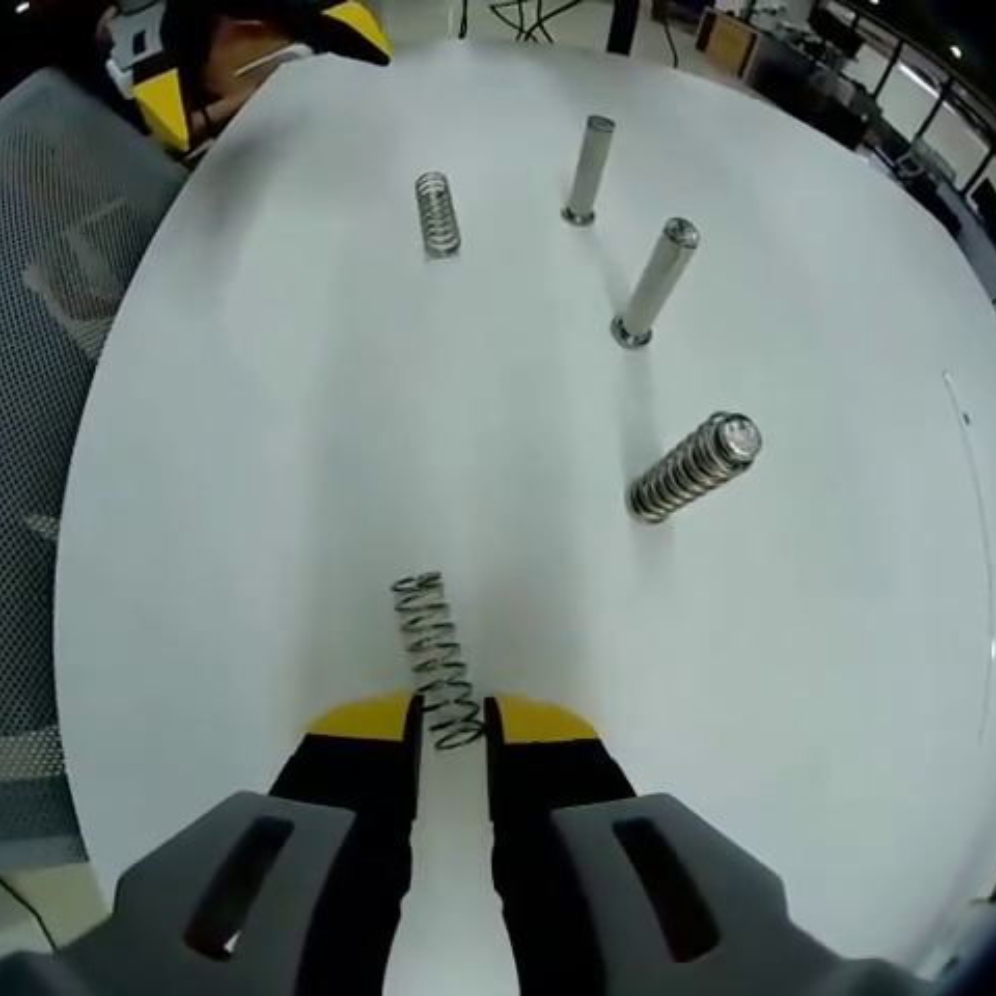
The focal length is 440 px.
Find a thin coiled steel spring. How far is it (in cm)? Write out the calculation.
Pixel: (438, 650)
Edge pixels: (411, 669), (461, 653)
Apparent size = sqrt((461 - 411)**2 + (669 - 653)**2) = 52 px
Real size ~ 1.6 cm
Depth = focal length * real size / apparent size = 440 * 1.6 / 52 = 13.5 cm
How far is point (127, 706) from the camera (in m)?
0.123
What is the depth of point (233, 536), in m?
0.139
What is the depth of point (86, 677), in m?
0.126
